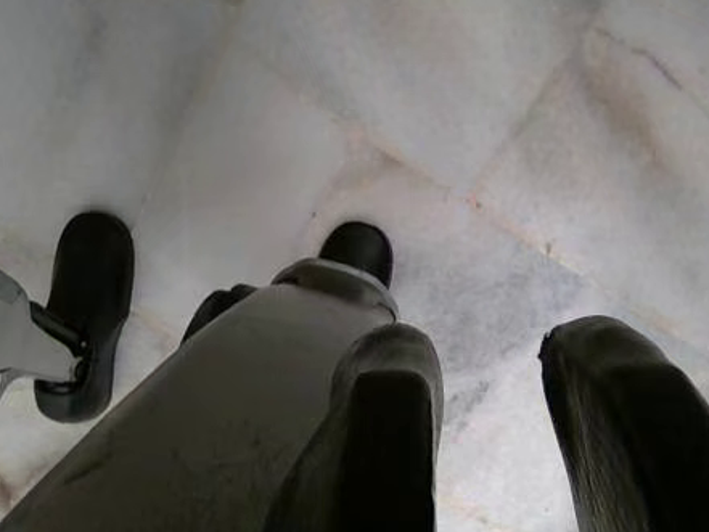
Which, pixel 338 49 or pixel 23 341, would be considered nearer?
pixel 23 341

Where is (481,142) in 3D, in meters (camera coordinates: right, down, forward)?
(0.120, -0.117, 0.609)

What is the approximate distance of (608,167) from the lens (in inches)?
23.88

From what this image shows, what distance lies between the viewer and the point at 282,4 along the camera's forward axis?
602mm

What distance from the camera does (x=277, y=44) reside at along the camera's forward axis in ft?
1.990

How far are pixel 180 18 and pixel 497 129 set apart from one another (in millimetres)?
309

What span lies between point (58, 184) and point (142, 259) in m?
0.105

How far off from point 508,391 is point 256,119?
0.357 metres

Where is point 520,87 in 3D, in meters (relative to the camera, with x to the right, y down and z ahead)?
(0.156, -0.167, 0.602)

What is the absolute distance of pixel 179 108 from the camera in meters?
0.622

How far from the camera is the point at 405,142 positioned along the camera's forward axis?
2.008 ft

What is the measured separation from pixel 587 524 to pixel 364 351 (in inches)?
1.58

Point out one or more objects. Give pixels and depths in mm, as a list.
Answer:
- white marble floor (368, 47): 603 mm

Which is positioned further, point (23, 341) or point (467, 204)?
point (467, 204)

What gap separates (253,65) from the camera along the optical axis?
0.613 meters

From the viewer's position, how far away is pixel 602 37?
0.595 metres

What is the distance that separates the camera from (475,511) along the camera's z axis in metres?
0.639

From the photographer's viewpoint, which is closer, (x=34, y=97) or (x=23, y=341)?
(x=23, y=341)
